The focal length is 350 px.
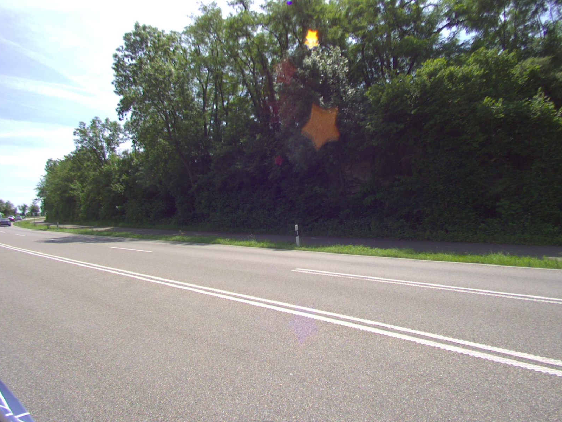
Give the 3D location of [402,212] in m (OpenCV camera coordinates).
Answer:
(7.13, 0.12, 20.78)

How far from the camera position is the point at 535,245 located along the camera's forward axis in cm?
1508

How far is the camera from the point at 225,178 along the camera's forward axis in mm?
27576

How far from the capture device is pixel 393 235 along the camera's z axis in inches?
763

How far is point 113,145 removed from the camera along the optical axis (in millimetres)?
52929

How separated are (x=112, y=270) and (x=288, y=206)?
1685cm

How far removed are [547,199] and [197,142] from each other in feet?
92.1

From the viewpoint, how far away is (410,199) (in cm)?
2152

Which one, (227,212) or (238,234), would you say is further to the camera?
(227,212)

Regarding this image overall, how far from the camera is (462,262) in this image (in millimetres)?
10376

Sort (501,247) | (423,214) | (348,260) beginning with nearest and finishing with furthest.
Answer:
(348,260) < (501,247) < (423,214)

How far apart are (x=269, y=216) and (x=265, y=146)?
526 cm

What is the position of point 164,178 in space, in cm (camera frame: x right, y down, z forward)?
(-1212, -331, 3615)

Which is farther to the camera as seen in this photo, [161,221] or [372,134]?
[161,221]

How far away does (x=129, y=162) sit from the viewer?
51691 millimetres

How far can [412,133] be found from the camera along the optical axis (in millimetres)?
18638

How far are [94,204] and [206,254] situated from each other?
159ft

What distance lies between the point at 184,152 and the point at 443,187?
25587mm

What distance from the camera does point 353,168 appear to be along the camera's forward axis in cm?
2449

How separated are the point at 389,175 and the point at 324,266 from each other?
49.5 ft

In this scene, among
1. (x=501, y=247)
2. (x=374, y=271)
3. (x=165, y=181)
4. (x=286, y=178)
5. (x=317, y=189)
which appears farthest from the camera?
(x=165, y=181)

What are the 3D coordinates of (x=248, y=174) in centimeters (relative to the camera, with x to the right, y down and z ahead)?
(-252, -279, 2730)

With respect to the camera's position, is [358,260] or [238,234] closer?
[358,260]
